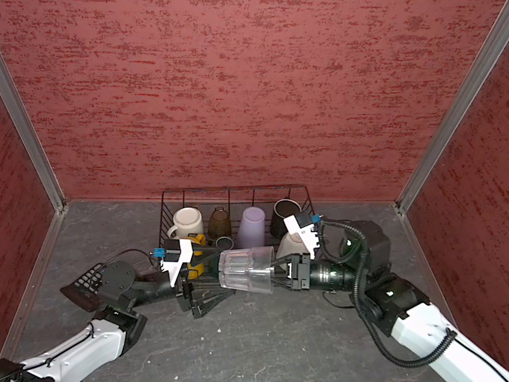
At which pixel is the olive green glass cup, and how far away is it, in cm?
(219, 222), 105.4 cm
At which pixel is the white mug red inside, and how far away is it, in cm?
(187, 221), 104.6 cm
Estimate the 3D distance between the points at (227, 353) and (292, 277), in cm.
36.1
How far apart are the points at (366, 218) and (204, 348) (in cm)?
70.2
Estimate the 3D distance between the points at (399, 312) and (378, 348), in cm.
6.0
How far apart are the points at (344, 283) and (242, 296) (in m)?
0.427
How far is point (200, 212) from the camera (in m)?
1.068
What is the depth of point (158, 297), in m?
0.671
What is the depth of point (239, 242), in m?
1.045
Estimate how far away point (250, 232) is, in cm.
102.6
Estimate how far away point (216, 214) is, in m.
1.072
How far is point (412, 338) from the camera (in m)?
0.529
